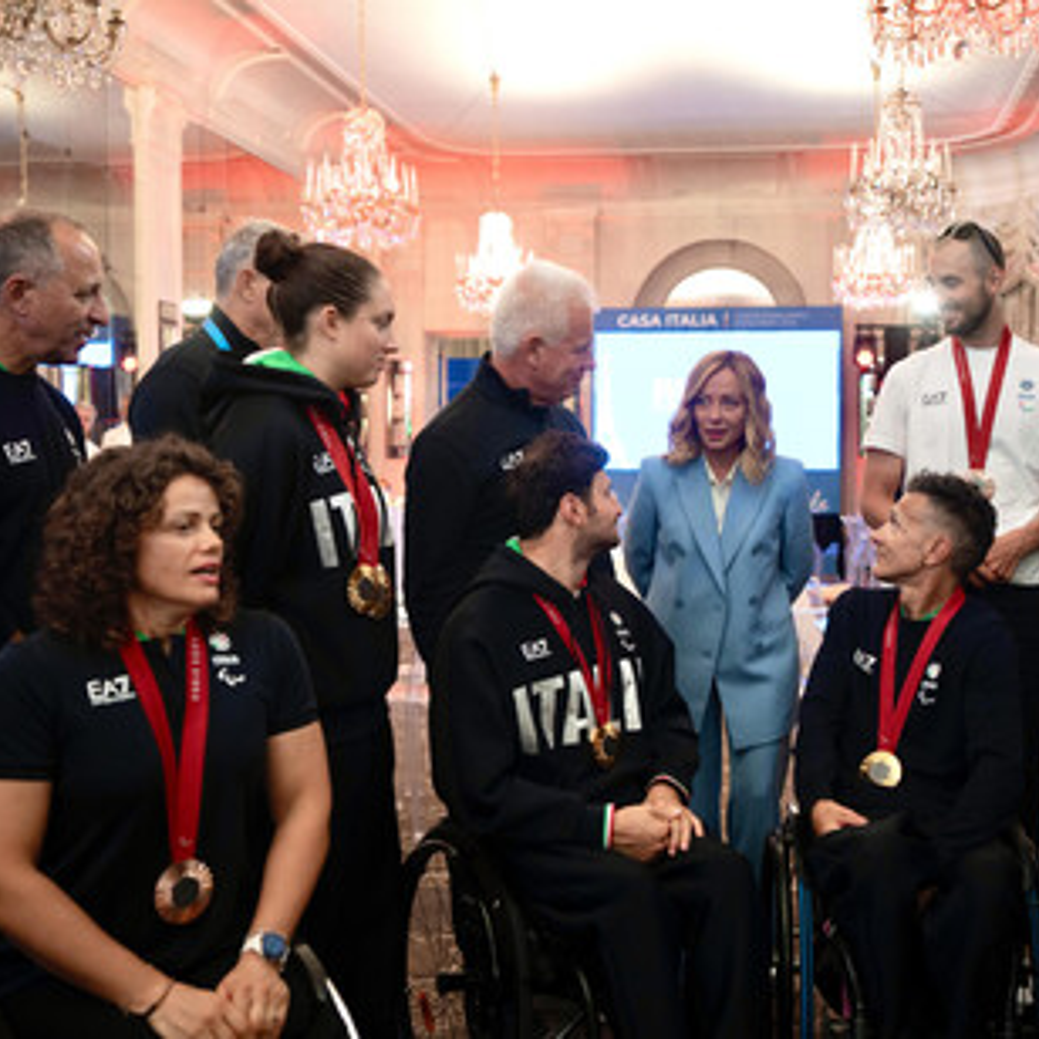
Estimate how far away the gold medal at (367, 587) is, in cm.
248.6
